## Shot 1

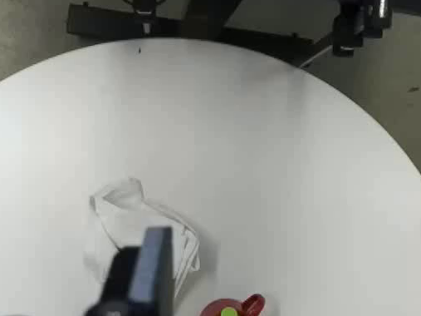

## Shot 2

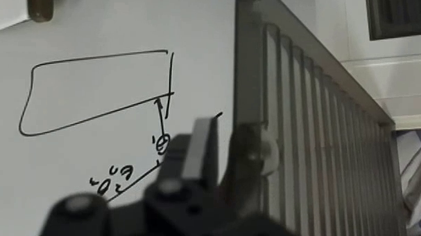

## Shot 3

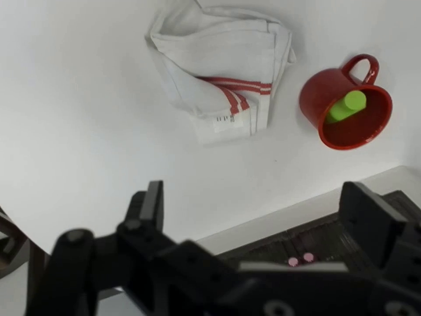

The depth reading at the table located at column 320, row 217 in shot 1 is 873mm.
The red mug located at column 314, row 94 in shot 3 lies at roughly 419mm from the camera.
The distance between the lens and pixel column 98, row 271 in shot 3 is 108mm.
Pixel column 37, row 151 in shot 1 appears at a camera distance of 846mm.
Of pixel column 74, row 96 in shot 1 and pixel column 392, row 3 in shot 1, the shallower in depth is pixel column 392, row 3 in shot 1.
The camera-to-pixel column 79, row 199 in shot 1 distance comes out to 851mm.
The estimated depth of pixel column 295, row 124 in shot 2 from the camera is 217mm.
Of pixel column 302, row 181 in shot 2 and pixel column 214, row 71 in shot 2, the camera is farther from pixel column 214, row 71 in shot 2.
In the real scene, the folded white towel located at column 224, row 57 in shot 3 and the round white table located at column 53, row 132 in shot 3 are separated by 254mm, point to point.
